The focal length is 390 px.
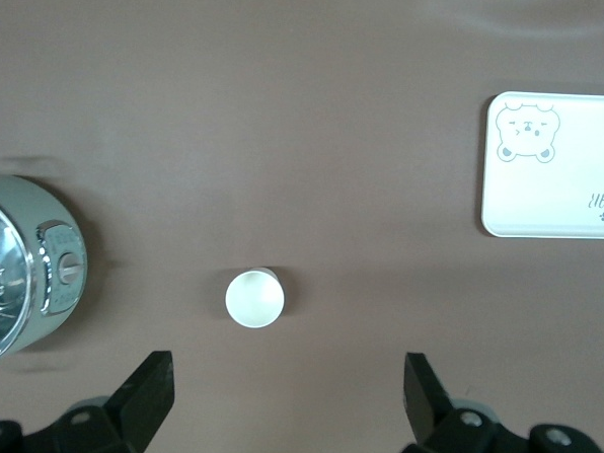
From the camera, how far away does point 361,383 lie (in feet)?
2.048

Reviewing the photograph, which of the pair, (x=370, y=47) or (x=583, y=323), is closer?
(x=370, y=47)

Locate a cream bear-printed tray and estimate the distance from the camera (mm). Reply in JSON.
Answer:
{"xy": [563, 180], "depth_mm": 602}

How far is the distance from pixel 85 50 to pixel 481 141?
60.4 centimetres

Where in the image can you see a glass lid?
[16, 272]

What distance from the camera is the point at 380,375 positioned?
0.624m

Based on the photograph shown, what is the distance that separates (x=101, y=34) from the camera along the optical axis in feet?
1.870

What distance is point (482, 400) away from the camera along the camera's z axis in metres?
0.632

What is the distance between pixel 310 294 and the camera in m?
0.610

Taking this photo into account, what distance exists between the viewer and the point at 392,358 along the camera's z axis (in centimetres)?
62.2

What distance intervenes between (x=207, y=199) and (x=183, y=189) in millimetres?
38

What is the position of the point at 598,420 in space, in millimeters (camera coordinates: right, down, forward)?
(497, 325, 641)

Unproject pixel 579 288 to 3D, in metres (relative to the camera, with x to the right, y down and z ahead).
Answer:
(0.450, 0.101, 0.620)

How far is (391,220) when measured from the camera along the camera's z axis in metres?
0.604

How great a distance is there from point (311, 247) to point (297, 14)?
34.6cm

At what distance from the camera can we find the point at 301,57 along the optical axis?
579mm

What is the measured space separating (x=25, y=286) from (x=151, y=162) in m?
0.228

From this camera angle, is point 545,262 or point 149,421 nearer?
point 149,421
